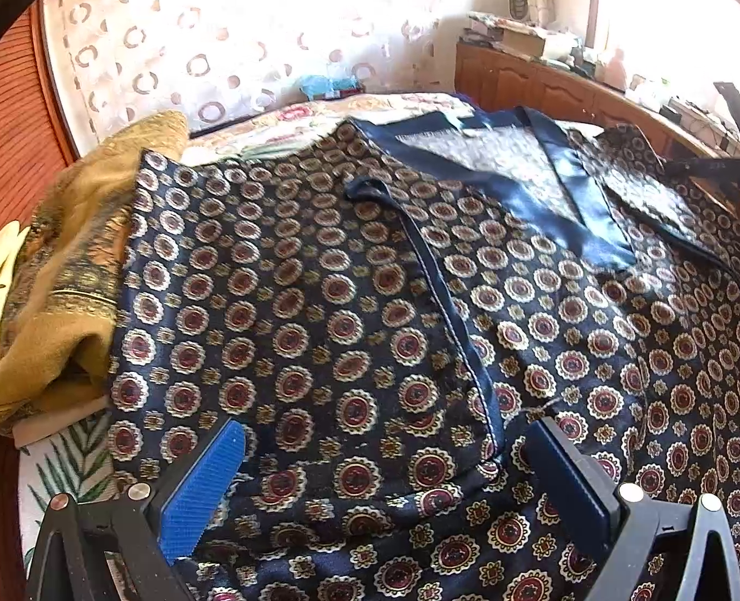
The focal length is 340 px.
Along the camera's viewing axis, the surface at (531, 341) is 125 mm out.
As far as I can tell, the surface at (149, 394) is 104 mm from the camera.
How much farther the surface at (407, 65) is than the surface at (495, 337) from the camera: 1511 mm.
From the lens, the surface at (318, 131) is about 969 mm away.
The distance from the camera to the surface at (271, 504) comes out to 85 mm.
